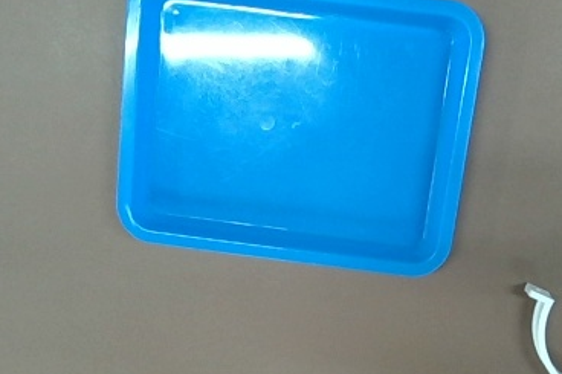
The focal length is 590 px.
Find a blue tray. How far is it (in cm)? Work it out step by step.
Location: (297, 113)
Opposite edges: (122, 100), (466, 142)
Size in pixels = sqrt((466 - 122)^2 + (142 - 100)^2) = 347 px
Physical size ≈ 33.2 cm
Depth = focal length * physical size / size in pixels = 590 * 33.2 / 347 = 56.4 cm
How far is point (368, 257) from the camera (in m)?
0.589
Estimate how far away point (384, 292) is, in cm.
62.0
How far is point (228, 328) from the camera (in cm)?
63.3
